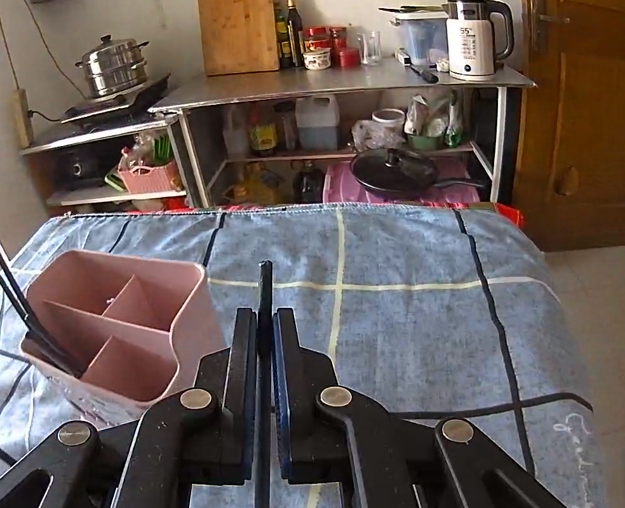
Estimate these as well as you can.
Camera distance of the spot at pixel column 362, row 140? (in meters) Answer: 1.428 meters from the camera.
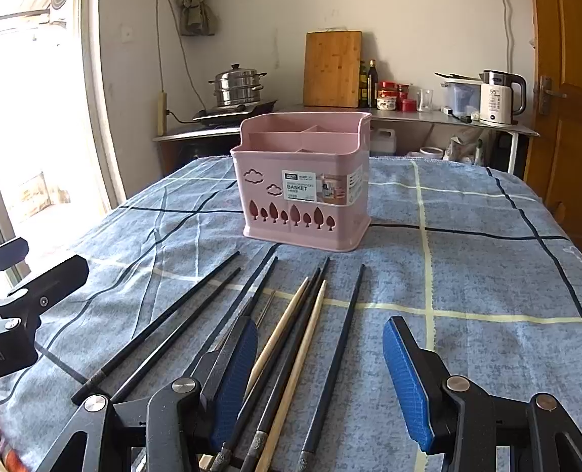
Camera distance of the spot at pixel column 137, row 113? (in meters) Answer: 1.363 meters from the camera.
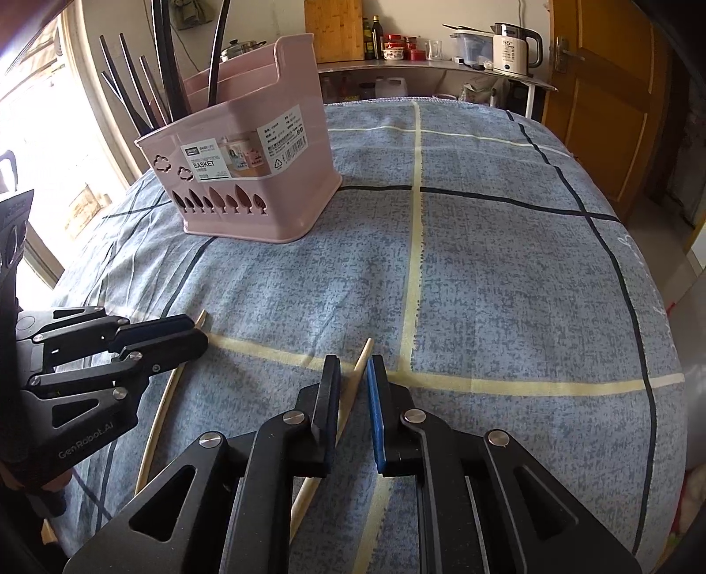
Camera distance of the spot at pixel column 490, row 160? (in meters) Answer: 0.229 meters from the camera.
